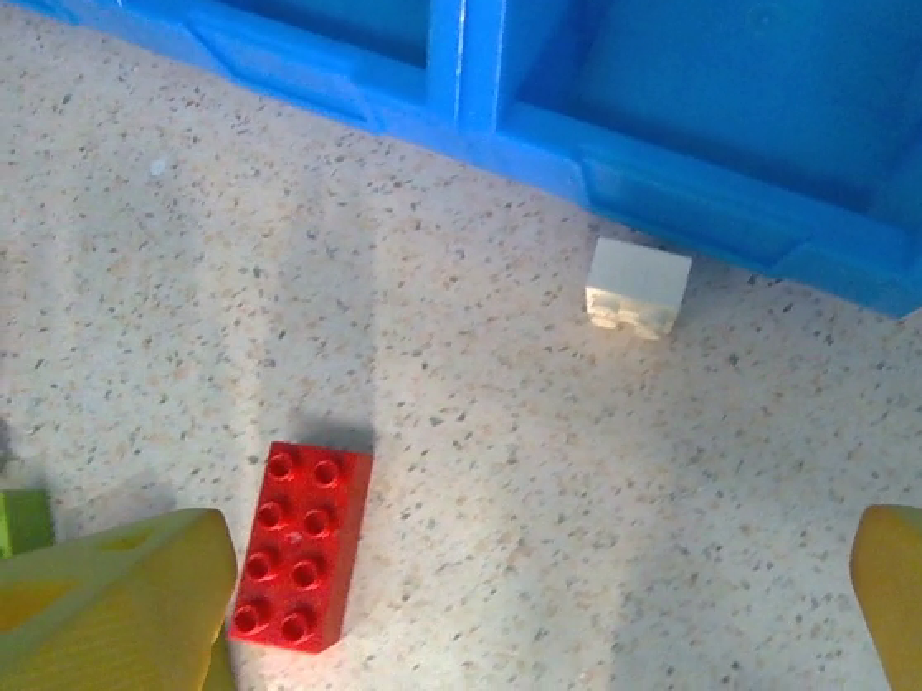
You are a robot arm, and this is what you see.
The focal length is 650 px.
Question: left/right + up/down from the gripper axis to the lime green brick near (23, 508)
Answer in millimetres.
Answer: 188 millimetres left; 100 millimetres down

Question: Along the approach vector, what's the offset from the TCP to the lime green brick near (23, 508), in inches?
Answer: 4 inches

